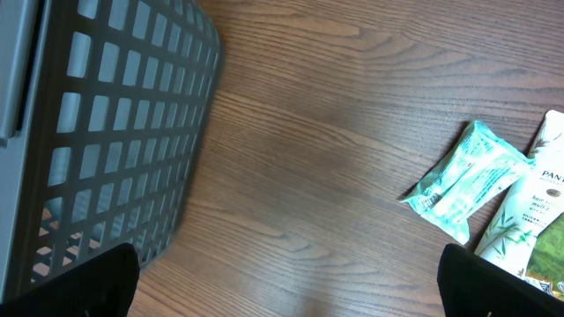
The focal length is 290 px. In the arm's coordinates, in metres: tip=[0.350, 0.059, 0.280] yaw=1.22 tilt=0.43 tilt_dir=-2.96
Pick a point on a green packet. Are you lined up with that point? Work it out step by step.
Green packet: at (545, 268)
Spot straight below the gripper: (332, 167)
Offset right in the image ~ 0.230 m
Offset up in the image ~ -0.097 m
Image right, in the arm's axes = (cos(yaw), sin(yaw)) = (cos(1.22), sin(1.22)) = (0.344, 0.939)
Image up, in the arm's axes = (-sin(yaw), cos(yaw)) = (-0.939, 0.344)
Move = offset right * image right + offset up * image up = 0.230 * (0.344, 0.939) + (-0.097) * (-0.939, 0.344) = (0.170, 0.183) m
Goal = tip + move = (0.350, 0.059) + (0.170, 0.183) = (0.520, 0.242) m
Distance to move = sqrt(0.170**2 + 0.183**2) = 0.250 m
Lined up (within 0.02 m)? 0.250 >= 0.02, so no
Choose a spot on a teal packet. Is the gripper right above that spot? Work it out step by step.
Teal packet: at (485, 164)
Spot straight below the gripper: (332, 167)
Offset right in the image ~ 0.164 m
Offset up in the image ~ 0.013 m
Image right, in the arm's axes = (cos(yaw), sin(yaw)) = (cos(1.22), sin(1.22)) = (0.344, 0.939)
Image up, in the arm's axes = (-sin(yaw), cos(yaw)) = (-0.939, 0.344)
Move = offset right * image right + offset up * image up = 0.164 * (0.344, 0.939) + 0.013 * (-0.939, 0.344) = (0.044, 0.158) m
Goal = tip + move = (0.350, 0.059) + (0.044, 0.158) = (0.394, 0.217) m
Distance to move = sqrt(0.044**2 + 0.158**2) = 0.164 m
Lined up (within 0.02 m)? 0.164 >= 0.02, so no
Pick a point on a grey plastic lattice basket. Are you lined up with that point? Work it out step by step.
Grey plastic lattice basket: at (100, 139)
Spot straight below the gripper: (332, 167)
Offset right in the image ~ -0.157 m
Offset up in the image ~ 0.037 m
Image right, in the arm's axes = (cos(yaw), sin(yaw)) = (cos(1.22), sin(1.22)) = (0.344, 0.939)
Image up, in the arm's axes = (-sin(yaw), cos(yaw)) = (-0.939, 0.344)
Move = offset right * image right + offset up * image up = -0.157 * (0.344, 0.939) + 0.037 * (-0.939, 0.344) = (-0.089, -0.135) m
Goal = tip + move = (0.350, 0.059) + (-0.089, -0.135) = (0.261, -0.076) m
Distance to move = sqrt((-0.089)**2 + (-0.135)**2) = 0.162 m
Lined up (within 0.02 m)? 0.162 >= 0.02, so no
